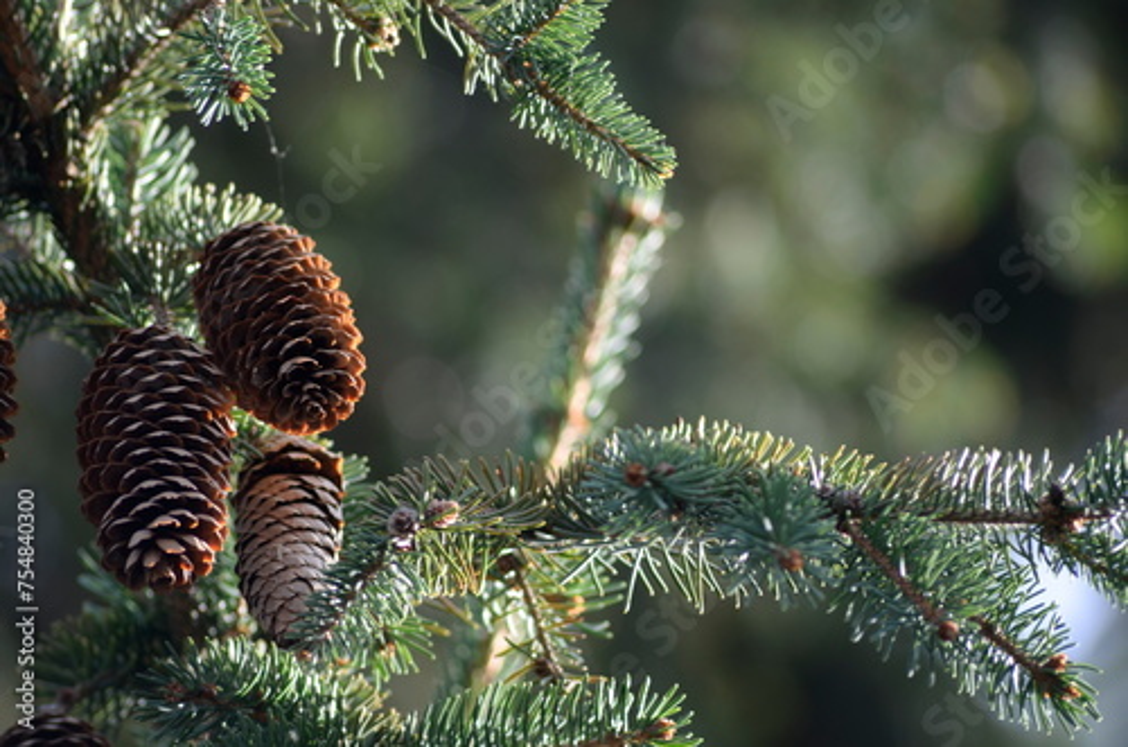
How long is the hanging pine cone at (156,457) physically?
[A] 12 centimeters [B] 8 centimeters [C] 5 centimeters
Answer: B
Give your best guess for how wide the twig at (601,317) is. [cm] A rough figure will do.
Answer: 1 centimeter
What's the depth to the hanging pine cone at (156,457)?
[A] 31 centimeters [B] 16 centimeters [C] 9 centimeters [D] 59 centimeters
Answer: D
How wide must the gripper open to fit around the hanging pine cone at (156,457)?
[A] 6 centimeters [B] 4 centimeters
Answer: B
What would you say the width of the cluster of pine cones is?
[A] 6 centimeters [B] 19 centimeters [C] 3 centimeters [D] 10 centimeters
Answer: D
